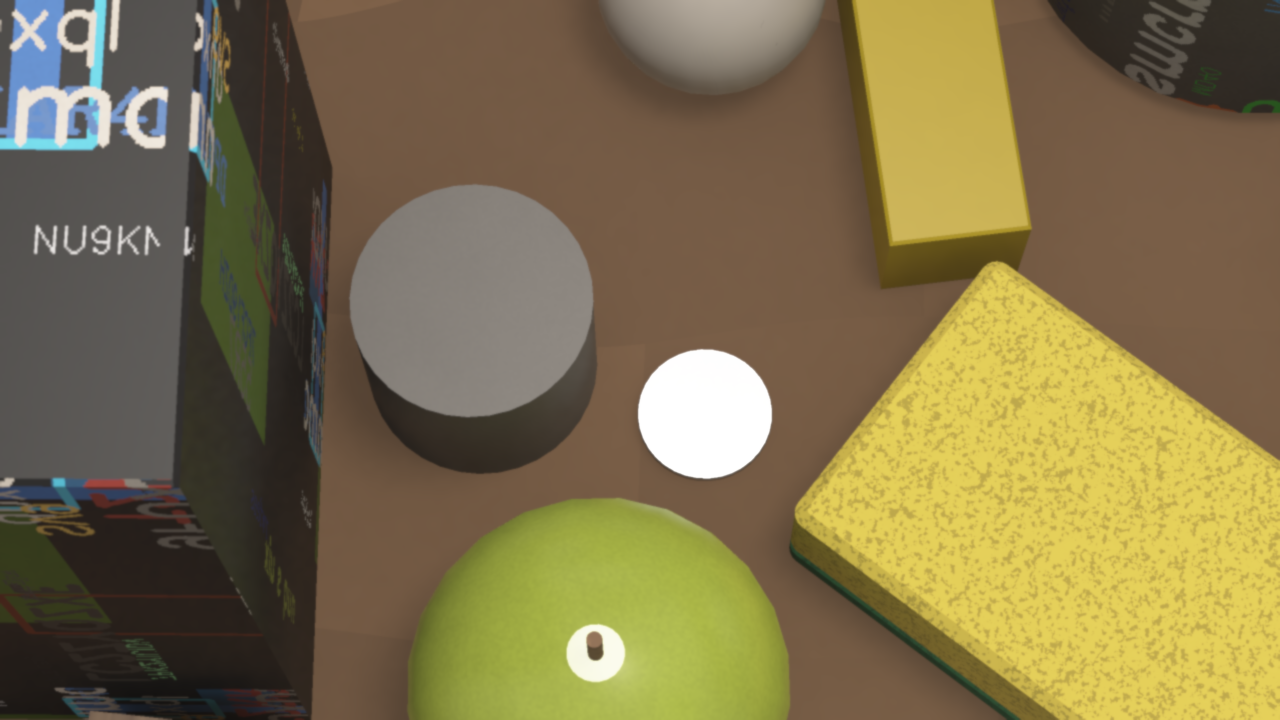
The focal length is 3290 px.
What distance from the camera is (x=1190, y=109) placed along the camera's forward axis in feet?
1.896

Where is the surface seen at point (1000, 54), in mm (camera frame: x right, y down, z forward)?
(61, -52, 555)

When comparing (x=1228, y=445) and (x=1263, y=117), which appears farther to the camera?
(x=1263, y=117)

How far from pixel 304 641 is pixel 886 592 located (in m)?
0.095

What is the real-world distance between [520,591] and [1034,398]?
0.308ft

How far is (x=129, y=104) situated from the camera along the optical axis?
41.0 cm

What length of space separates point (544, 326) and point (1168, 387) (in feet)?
0.335

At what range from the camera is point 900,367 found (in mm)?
565

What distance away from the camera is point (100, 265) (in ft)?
1.325

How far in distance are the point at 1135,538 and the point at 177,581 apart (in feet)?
0.538

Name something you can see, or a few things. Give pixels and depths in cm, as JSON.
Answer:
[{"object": "coin", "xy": [704, 415], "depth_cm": 56.0}]

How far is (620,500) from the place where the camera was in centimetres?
51.7

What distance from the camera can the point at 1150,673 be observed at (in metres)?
0.521

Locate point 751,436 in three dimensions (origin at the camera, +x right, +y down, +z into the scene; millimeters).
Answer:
(19, 13, 559)

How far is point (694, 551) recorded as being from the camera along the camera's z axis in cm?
50.8

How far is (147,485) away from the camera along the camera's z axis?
397mm

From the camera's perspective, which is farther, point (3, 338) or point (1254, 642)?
point (1254, 642)
